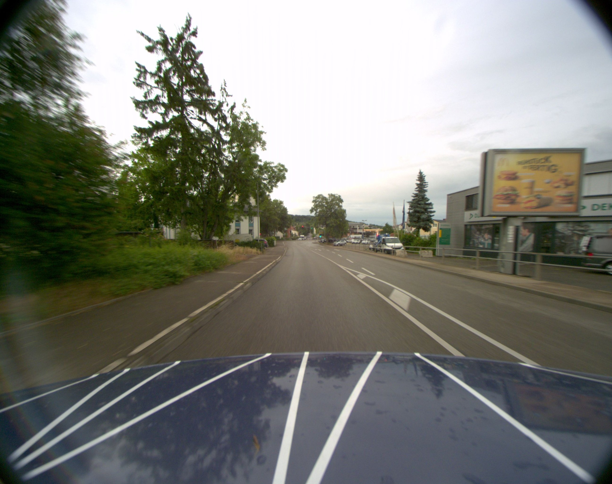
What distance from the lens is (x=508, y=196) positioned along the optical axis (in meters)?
9.10

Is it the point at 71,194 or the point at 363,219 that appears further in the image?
the point at 363,219

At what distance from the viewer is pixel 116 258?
24.2 ft

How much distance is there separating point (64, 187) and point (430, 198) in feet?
112

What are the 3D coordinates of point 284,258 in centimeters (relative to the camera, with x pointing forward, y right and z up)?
(2050, -213, -136)

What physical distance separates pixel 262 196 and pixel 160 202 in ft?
38.5

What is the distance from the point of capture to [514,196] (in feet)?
29.9

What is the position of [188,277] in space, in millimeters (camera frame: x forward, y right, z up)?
(8316, -4589, -1278)

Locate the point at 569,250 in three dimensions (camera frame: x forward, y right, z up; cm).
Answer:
(1377, 1681, -38)

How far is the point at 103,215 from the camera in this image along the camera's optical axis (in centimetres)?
532

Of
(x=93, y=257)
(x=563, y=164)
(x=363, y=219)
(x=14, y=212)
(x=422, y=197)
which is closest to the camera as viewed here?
(x=14, y=212)

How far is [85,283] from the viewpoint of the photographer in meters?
5.42

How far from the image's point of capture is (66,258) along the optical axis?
4.66 m

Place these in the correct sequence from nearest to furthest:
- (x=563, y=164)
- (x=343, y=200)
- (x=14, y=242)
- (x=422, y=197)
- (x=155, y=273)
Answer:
(x=14, y=242)
(x=155, y=273)
(x=563, y=164)
(x=422, y=197)
(x=343, y=200)

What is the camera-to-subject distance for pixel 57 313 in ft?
13.3

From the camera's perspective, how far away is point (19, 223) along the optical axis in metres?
3.86

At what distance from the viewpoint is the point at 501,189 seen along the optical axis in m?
9.10

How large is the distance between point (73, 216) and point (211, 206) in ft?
54.7

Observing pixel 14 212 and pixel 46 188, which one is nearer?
pixel 14 212

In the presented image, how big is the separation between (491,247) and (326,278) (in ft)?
58.3

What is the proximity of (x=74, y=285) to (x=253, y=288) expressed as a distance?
15.0 ft

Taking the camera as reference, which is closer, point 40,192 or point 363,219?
point 40,192

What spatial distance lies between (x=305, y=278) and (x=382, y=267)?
5501 millimetres
